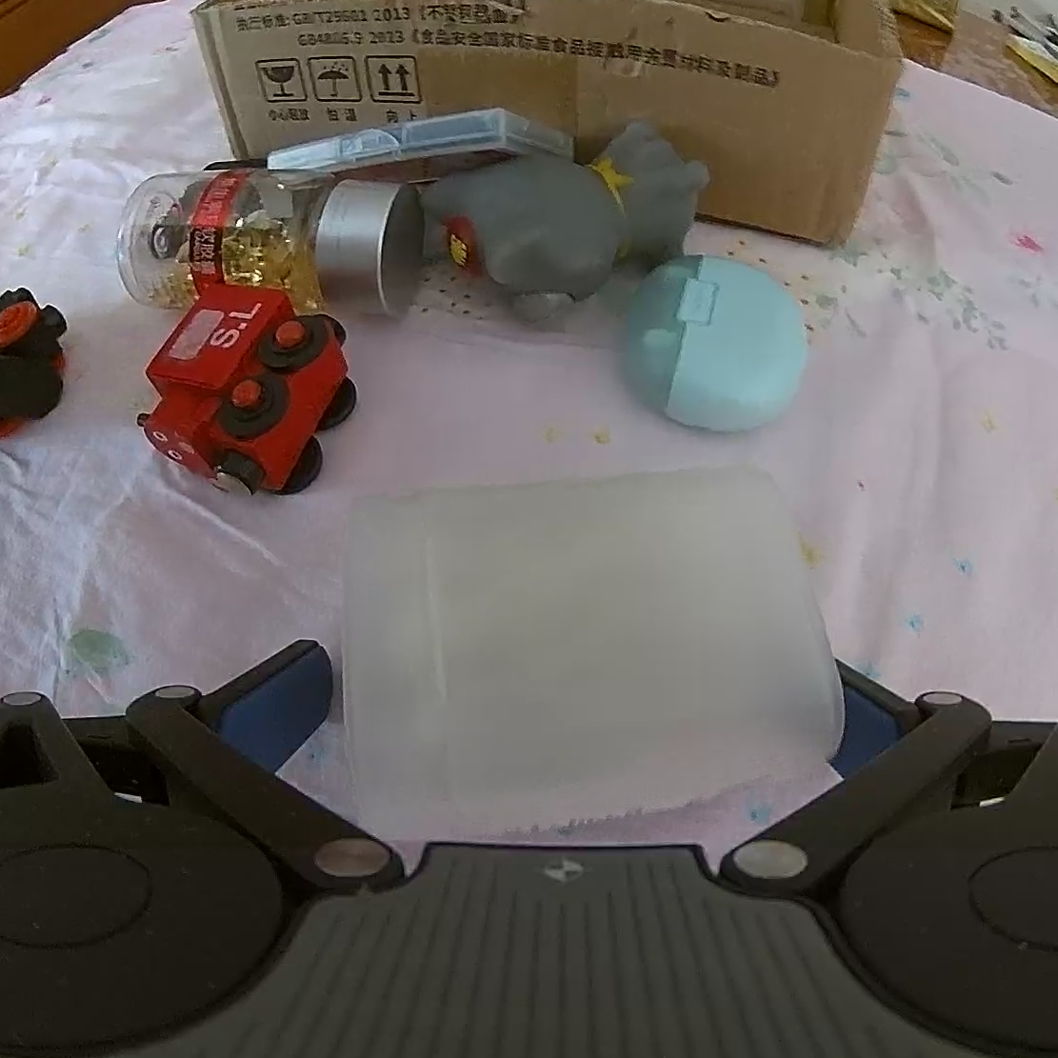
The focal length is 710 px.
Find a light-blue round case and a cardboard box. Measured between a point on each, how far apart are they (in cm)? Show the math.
Light-blue round case: pixel (716, 349), depth ~ 17.4 cm
Cardboard box: pixel (313, 48), depth ~ 20.2 cm
Gap across the image ~ 17.3 cm
Depth gap = 20.2 - 17.4 = 2.8 cm
Total distance = sqrt(gap across the image**2 + depth gap**2) = sqrt(17.3**2 + 2.8**2) = 17.5 cm
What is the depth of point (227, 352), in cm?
16.2
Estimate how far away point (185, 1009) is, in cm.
3.4
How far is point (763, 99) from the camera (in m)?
0.18
